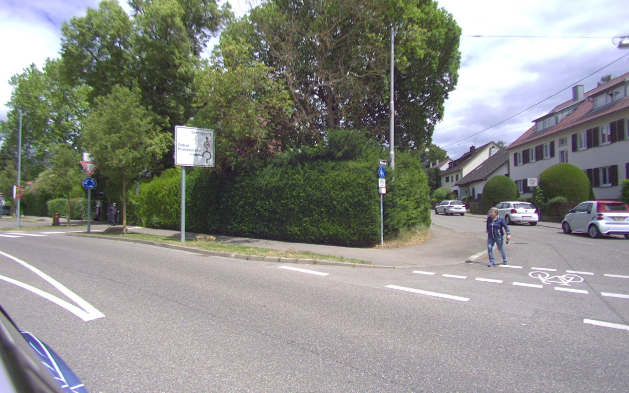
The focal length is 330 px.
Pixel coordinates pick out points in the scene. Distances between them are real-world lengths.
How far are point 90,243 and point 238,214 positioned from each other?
6.07 metres

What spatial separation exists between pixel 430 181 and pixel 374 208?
607 centimetres

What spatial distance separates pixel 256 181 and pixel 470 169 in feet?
170

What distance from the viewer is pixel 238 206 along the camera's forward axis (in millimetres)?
15924

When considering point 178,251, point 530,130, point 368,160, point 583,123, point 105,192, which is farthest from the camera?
point 530,130

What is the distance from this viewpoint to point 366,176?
11.7 metres

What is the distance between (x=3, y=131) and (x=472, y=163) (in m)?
74.1

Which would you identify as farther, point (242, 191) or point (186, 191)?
point (186, 191)

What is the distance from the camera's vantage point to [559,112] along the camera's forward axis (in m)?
29.1

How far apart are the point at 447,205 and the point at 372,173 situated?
76.9ft

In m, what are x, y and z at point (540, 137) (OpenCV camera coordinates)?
(21.10, -5.15, 29.89)

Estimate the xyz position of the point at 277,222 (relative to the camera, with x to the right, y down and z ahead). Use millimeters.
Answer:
(-1376, 1165, 14201)

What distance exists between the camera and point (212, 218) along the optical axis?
1719 cm

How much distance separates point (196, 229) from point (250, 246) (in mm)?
7817

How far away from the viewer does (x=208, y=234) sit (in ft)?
55.7

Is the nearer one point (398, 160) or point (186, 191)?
point (398, 160)

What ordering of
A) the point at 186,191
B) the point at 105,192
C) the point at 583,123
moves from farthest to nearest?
the point at 105,192 > the point at 583,123 > the point at 186,191

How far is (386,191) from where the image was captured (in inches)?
471

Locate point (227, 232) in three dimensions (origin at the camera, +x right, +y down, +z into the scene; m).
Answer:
(-4.16, 1.82, 16.66)

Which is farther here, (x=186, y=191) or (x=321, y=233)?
(x=186, y=191)

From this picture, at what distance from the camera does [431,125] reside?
61.5 ft

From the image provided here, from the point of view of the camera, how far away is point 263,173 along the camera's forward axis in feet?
49.5

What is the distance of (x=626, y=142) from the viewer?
2099cm
